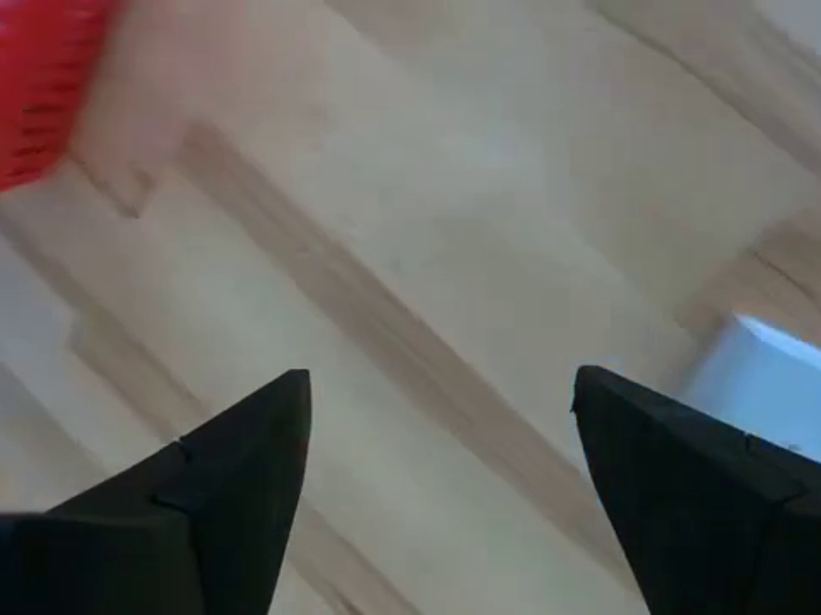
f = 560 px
how much to move the arm left or right and up or down so it lines up with the white block seen at (808, 402)
I need it in cm.

8.8 right and 1.4 down

Measured only along the gripper's pointing direction, how far away from the fingertips is the white block seen at (808, 402), in cm?

2.1

